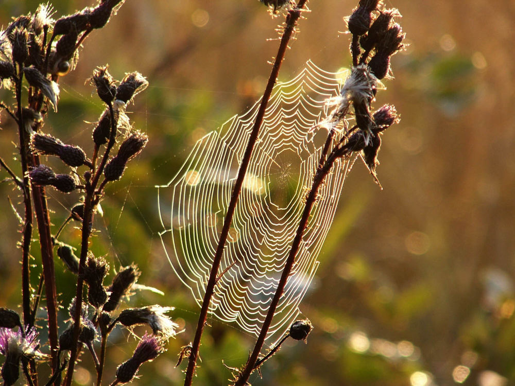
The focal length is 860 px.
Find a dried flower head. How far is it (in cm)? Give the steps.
Position in the image: (150, 319)
Opposite edges: (120, 313), (178, 325)
Apparent span = √((178 - 120)² + (325 - 313)²) = 59 px
True span ≈ 2.2 cm
Distance from the camera = focal length · true span / apparent span = 860 · 2.2 / 59 = 32.1 cm
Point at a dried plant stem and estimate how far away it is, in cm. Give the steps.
Position in the image: (27, 204)
Opposite edges: (20, 66), (29, 323)
Apparent span = √((29 - 20)² + (323 - 66)²) = 257 px
True span ≈ 9.7 cm
Distance from the camera = focal length · true span / apparent span = 860 · 9.7 / 257 = 32.5 cm
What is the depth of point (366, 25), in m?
0.306
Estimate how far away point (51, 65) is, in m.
0.320
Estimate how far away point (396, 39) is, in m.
0.308
